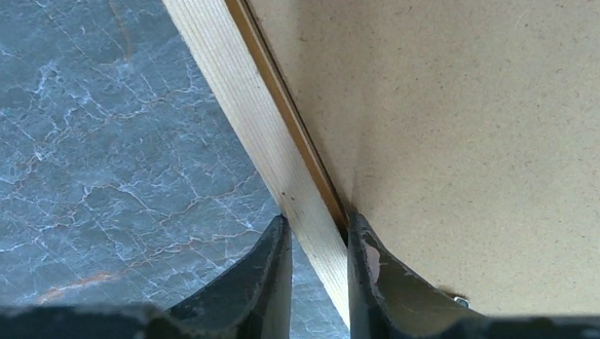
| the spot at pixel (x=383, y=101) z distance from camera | 13.2 cm |
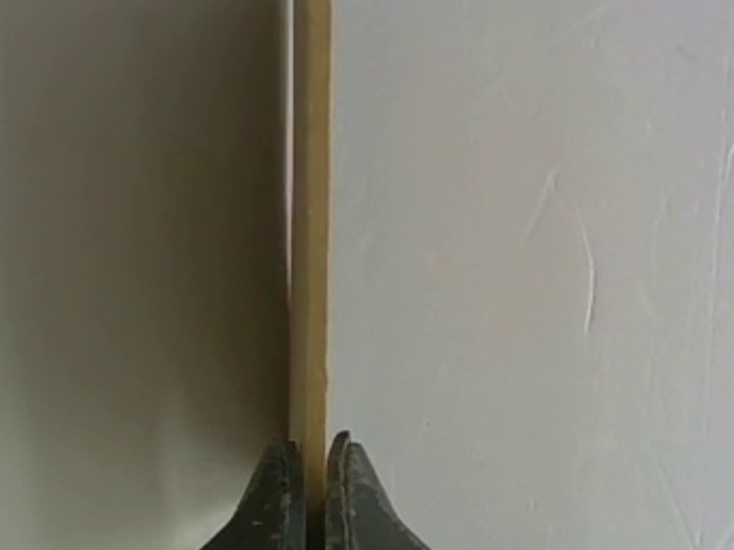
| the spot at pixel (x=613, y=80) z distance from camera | 55.6 cm |
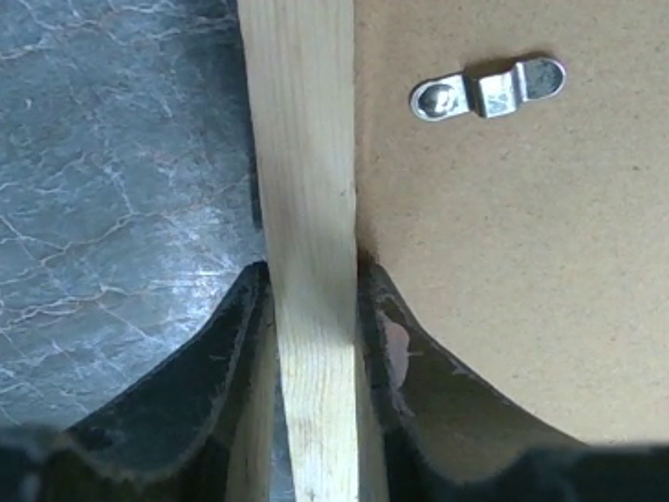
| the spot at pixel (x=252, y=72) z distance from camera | 11.2 cm |
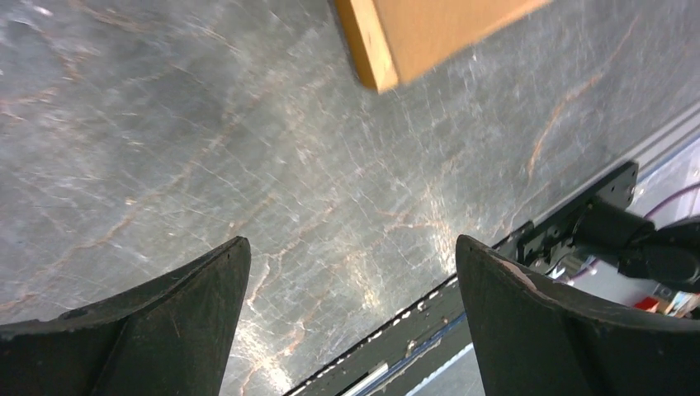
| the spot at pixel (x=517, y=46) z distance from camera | 27.6 cm |
